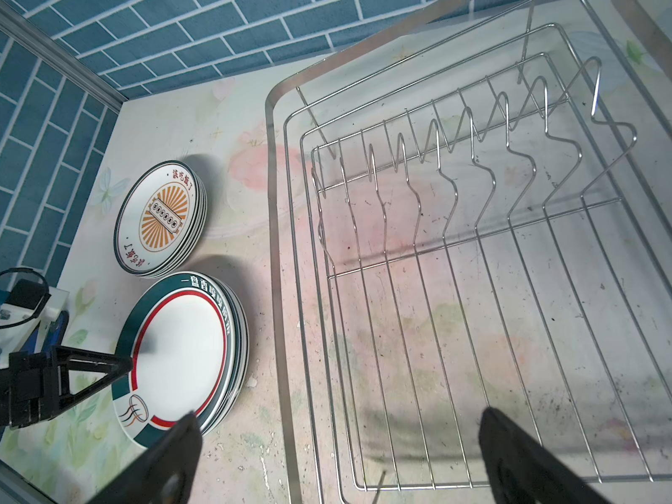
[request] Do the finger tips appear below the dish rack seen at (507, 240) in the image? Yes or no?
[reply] Yes.
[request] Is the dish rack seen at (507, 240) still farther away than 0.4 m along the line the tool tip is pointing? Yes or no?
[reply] No.
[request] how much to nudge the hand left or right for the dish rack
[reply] Right: 0.18 m.
